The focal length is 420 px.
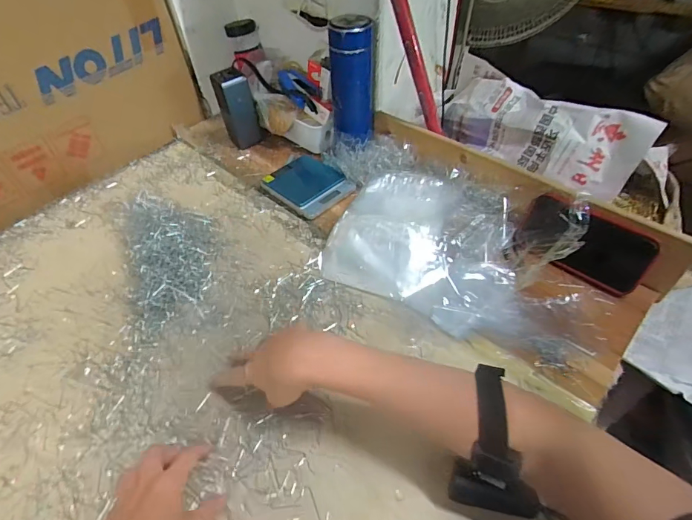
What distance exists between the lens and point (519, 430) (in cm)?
33.0

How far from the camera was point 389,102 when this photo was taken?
2.326 feet

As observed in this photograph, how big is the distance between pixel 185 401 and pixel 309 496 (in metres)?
0.17

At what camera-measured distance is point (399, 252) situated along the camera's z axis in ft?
1.77

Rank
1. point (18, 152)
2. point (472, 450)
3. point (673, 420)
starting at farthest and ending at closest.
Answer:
point (18, 152) > point (673, 420) > point (472, 450)

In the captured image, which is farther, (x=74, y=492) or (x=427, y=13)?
(x=427, y=13)

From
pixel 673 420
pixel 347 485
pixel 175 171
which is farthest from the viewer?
pixel 175 171

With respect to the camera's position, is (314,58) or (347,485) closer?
(347,485)

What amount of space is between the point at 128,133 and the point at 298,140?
0.985 feet

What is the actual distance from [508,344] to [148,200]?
49.9cm

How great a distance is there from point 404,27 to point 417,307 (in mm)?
368

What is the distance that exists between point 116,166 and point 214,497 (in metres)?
0.60

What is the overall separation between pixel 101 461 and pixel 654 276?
0.63 m

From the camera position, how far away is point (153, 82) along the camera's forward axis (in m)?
0.72

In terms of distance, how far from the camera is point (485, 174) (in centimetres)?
59.1

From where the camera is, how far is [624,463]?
26.1cm

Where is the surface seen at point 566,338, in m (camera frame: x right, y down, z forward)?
(0.253, 0.090, 0.479)

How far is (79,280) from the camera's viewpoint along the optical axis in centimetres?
57.1

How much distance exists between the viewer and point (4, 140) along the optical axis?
1.943 ft

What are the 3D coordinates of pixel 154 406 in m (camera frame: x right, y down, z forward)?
(-0.207, 0.159, 0.453)

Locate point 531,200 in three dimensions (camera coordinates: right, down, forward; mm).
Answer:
(244, -79, 551)

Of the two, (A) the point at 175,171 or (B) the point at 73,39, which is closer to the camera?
(B) the point at 73,39

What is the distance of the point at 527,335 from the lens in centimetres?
48.7
